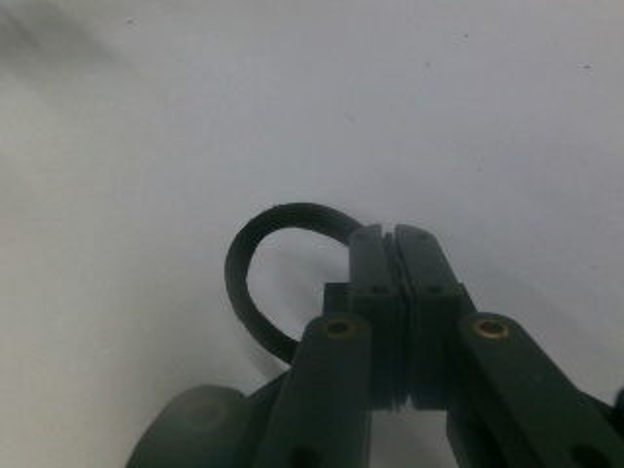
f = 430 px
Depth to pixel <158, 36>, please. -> Depth: 24.1 cm.
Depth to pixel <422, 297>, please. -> Depth: 7.4 cm.
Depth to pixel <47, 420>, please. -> Depth: 12.9 cm.
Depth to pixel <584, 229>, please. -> Depth: 12.5 cm.
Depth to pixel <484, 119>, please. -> Depth: 15.9 cm.
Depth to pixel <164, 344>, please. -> Depth: 13.5 cm.
